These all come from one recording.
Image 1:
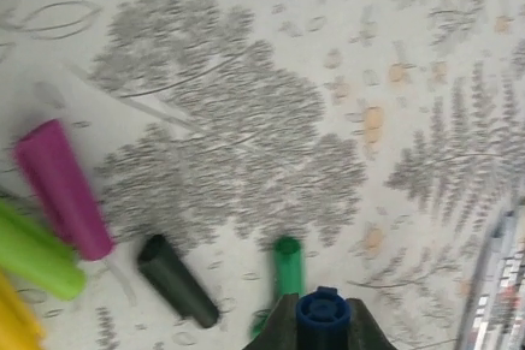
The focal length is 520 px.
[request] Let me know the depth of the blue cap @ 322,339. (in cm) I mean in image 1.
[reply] 12 centimetres
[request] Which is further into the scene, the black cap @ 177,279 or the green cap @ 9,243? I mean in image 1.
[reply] the black cap
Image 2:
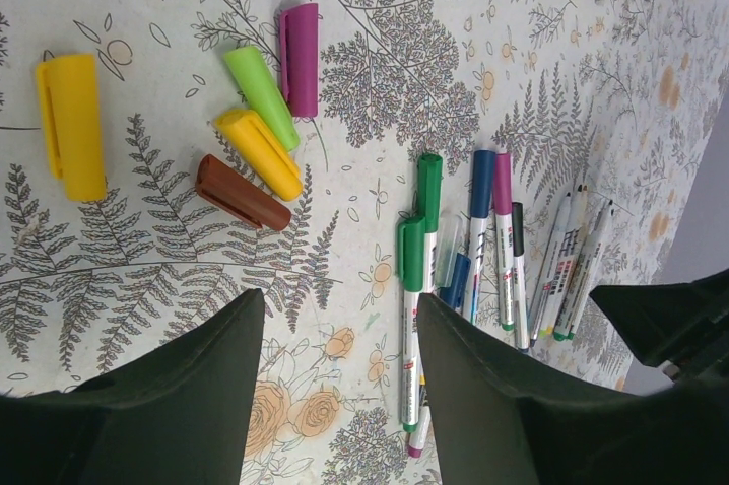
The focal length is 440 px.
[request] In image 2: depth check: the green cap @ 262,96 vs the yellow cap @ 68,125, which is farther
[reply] the green cap
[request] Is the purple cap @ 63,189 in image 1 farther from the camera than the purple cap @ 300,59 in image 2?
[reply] nope
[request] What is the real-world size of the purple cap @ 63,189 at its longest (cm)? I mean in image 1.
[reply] 4 centimetres
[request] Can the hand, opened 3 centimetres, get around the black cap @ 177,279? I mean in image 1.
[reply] yep
